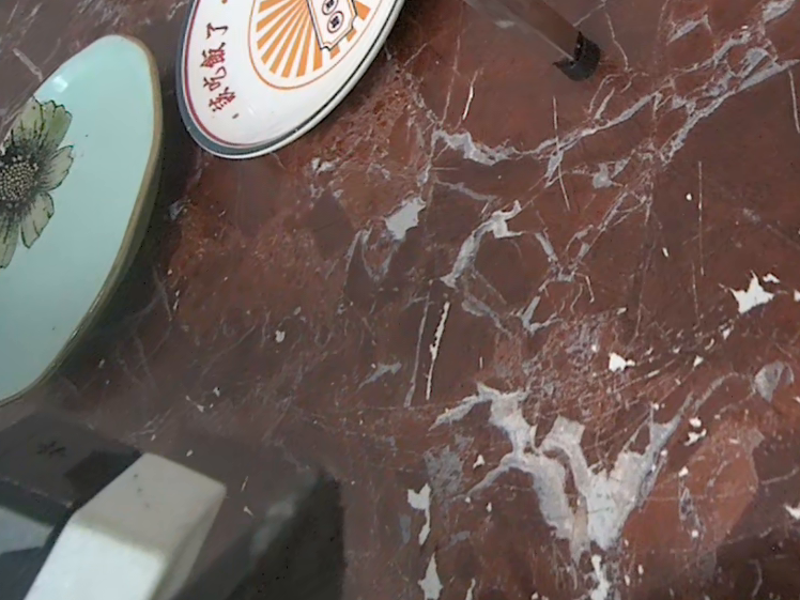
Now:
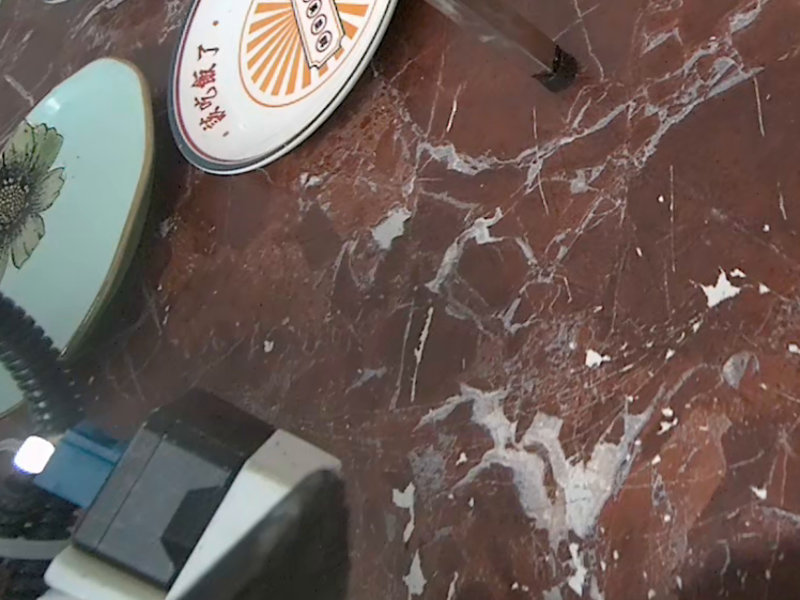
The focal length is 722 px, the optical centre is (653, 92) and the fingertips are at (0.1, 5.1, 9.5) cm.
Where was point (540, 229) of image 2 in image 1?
[561, 225]
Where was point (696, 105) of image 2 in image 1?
[727, 98]
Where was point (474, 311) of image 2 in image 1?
[491, 308]
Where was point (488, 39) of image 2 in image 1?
[506, 23]
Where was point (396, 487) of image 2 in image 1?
[411, 487]
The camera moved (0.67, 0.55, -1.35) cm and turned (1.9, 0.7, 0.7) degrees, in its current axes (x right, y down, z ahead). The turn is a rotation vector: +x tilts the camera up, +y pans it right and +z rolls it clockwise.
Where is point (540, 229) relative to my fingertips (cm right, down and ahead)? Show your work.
Same point in image 1: (561, 225)
Lens distortion: small
With the camera's turn undone = (561, 225) rotated by (-1.9, -0.7, -0.7) degrees = (553, 251)
Disparity in y = 251 - 229 = 22 px
Pixels from centre = 251 - 92 = 159 px
Depth = (focal length * move down - pixels from centre * move ahead) / disparity = (722 * 0.55 - 159 * (-1.35)) / 22 = (397.1 - (-214.65)) / 22 = 611.75 / 22 = 27.8 cm
Right of the camera ~ -4.3 cm
Down from the camera ~ 4.9 cm
From the fingertips = (right, down, depth) - fingertips = (-4.3, 4.9, 27.8) - (0.1, 5.1, 9.5) = (-4.4, -0.2, 18.3) cm
Would the fingertips close on that exact spot? no
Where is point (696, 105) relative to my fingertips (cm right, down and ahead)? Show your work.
Same point in image 1: (727, 98)
Lens distortion: small
With the camera's turn undone = (727, 98) rotated by (-1.9, -0.7, -0.7) degrees = (718, 121)
Disparity in x = 718 - 696 = 22 px
Pixels from centre = 718 - 653 = 65 px
Depth = (focal length * move right - pixels from centre * move ahead) / disparity = (722 * 0.67 - 65 * (-1.35)) / 22 = (483.74 - (-87.75)) / 22 = 571.49 / 22 = 26.0 cm
Right of the camera = (x - centre x) * depth / focal length = (696 - 653) * 26.0 / 722 = 1.5 cm
Down from the camera = (y - centre y) * depth / focal length = (105 - 92) * 26.0 / 722 = 0.5 cm
From the fingertips = (right, down, depth) - fingertips = (1.5, 0.5, 26.0) - (0.1, 5.1, 9.5) = (1.4, -4.6, 16.5) cm
Would the fingertips close on that exact spot? no
